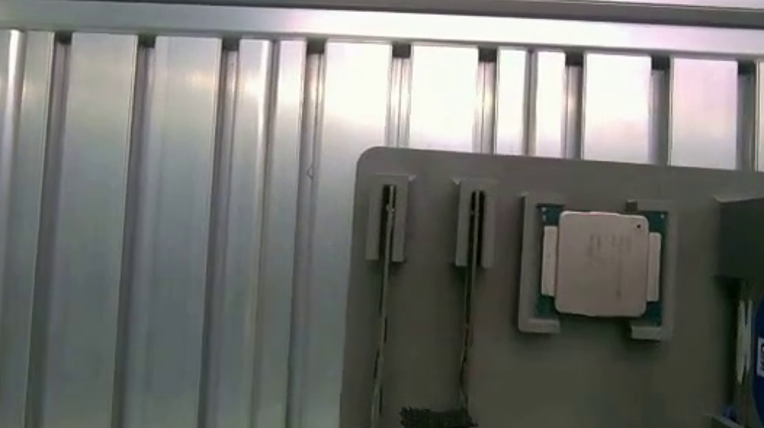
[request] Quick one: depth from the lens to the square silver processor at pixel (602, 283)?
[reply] 23.5 cm.
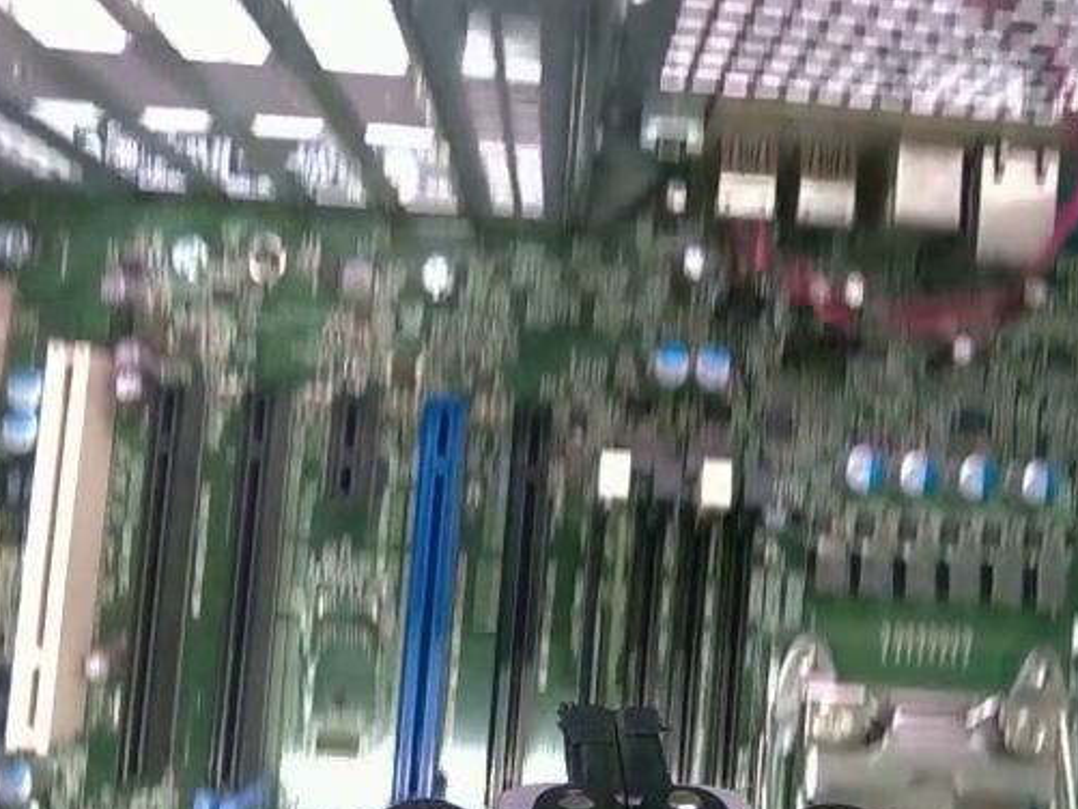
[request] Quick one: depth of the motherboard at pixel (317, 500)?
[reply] 19.7 cm.
